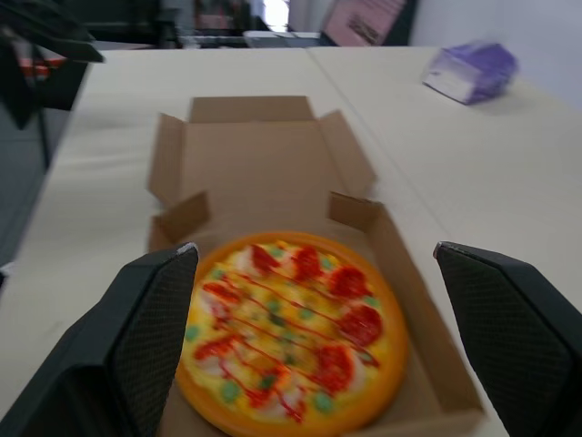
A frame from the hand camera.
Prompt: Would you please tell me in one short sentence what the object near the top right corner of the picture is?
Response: It appears to be a purple and white packet lying on the table.

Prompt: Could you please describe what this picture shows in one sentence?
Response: A toy-like pizza sits in an open cardboard box on a pale table, with two black gripper fingers on either side in the foreground.

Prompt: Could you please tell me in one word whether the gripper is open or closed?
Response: Open

Prompt: Work out which of the point at (167, 372) and the point at (234, 252) is closer to the camera. Answer in JSON.
Response: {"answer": "point at (167, 372)"}

Prompt: How far does the camera sit from the pizza located at (291, 332), in mm? Answer in JSON.
Response: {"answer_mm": 238}

